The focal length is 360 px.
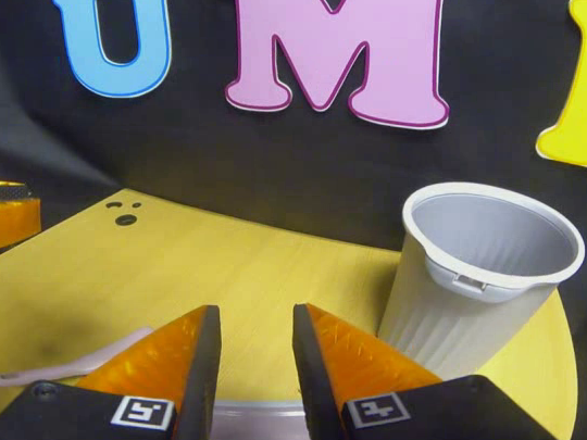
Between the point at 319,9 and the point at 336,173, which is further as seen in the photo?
the point at 336,173

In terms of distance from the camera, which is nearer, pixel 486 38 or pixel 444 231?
pixel 486 38

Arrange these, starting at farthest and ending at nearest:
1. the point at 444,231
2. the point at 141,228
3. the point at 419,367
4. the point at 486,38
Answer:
the point at 141,228 > the point at 444,231 > the point at 486,38 > the point at 419,367

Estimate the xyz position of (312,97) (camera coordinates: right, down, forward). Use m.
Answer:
(0.031, -0.201, 0.478)

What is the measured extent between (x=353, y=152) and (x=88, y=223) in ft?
1.832

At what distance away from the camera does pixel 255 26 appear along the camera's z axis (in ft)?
1.368

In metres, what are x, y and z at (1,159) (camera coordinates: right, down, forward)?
(-0.701, -0.132, 0.611)

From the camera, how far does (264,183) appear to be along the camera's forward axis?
61.2 cm

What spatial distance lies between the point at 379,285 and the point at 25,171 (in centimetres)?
81.4

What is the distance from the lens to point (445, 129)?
45.9cm

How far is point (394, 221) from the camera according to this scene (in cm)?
59.0

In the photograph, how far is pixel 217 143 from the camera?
0.581m

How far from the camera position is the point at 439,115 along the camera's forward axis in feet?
1.461

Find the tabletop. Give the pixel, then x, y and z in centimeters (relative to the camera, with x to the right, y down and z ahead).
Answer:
(164, 272), at (-20.5, 10.3, 53.6)

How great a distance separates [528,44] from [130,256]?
72.7 centimetres

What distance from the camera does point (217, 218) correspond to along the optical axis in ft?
2.288

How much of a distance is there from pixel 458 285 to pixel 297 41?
0.398 m

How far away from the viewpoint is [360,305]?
503mm
